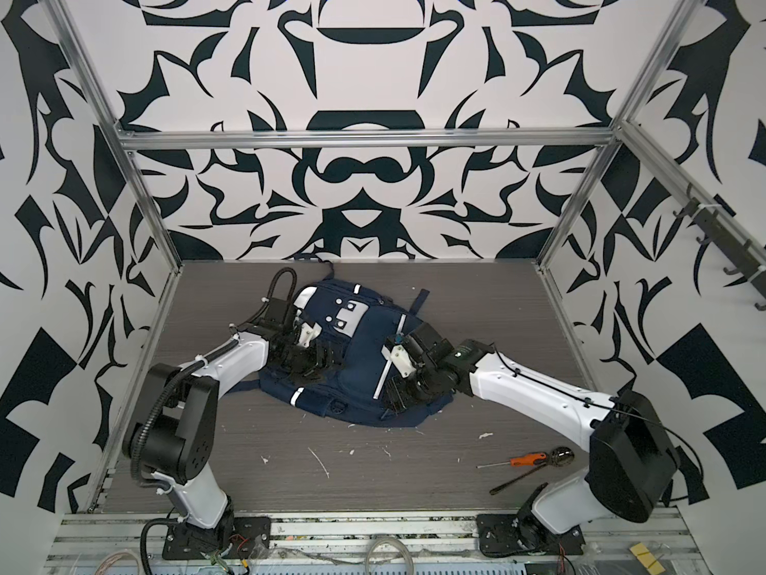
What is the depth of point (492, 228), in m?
1.187
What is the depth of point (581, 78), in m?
0.875
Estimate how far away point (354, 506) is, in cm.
79.7
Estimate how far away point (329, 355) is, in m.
0.822
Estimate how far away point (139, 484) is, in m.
0.446
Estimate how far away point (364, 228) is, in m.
1.201
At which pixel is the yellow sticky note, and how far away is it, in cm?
(647, 558), 72.1 cm
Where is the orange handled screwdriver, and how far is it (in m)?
(519, 461), 0.835 m
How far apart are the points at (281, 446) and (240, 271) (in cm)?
60.0
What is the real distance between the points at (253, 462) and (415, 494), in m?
0.356
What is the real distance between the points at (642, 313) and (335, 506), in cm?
79.6
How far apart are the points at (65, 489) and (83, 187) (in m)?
0.639
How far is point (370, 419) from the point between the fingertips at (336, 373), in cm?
12.7
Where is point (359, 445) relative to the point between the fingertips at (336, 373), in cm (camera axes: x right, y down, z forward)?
5.2, 15.8, -1.9
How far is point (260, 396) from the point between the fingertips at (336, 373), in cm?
19.4
